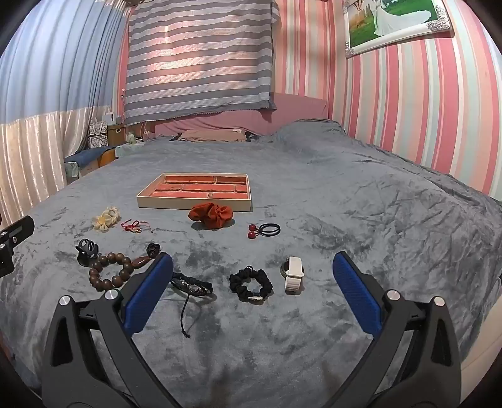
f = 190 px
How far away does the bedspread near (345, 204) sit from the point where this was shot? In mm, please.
539 millimetres
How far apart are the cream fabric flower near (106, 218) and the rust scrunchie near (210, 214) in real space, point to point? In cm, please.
27.6 centimetres
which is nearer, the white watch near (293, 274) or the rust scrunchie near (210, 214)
The white watch
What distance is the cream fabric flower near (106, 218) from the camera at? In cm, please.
38.6 centimetres
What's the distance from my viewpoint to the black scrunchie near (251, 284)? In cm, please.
29.7 centimetres
